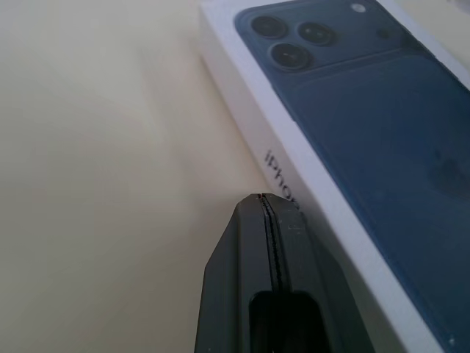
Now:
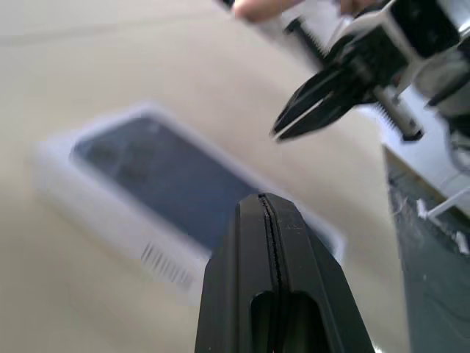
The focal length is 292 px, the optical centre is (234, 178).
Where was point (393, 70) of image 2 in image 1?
out of view
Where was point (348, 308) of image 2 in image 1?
on the gripper
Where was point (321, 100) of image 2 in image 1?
out of view
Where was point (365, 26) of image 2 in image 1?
out of view
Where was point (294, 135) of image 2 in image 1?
out of view
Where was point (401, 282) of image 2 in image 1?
out of view
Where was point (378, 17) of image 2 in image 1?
out of view
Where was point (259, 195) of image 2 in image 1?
on the gripper
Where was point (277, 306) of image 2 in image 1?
on the gripper
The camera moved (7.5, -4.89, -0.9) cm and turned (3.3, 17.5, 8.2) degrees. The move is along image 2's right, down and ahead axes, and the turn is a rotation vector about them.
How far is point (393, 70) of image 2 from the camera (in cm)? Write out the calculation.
Same point in image 1: out of view, so can't triangulate
Estimated depth: about 18.1 cm
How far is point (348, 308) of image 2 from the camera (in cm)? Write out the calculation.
Same point in image 1: it moves with the camera, so can't triangulate
Estimated depth: about 5.8 cm
